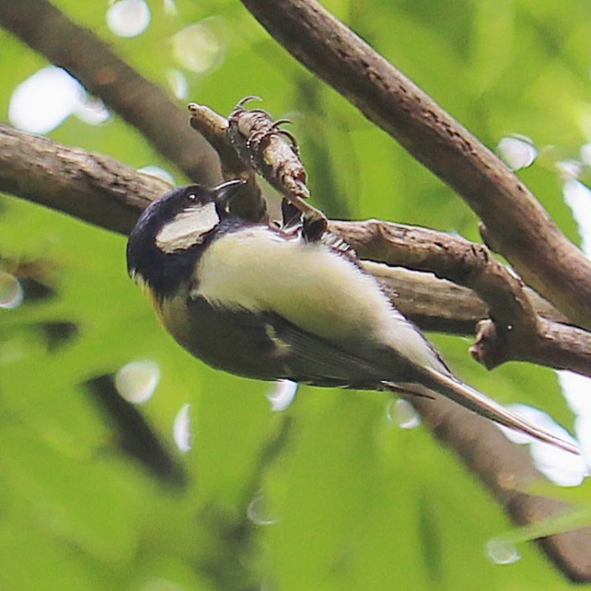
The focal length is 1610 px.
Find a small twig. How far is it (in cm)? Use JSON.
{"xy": [271, 155], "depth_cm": 38.5}
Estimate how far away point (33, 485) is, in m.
0.471
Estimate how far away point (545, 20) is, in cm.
48.3
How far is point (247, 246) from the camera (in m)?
0.437
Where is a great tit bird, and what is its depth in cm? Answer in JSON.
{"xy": [283, 304], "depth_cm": 42.9}
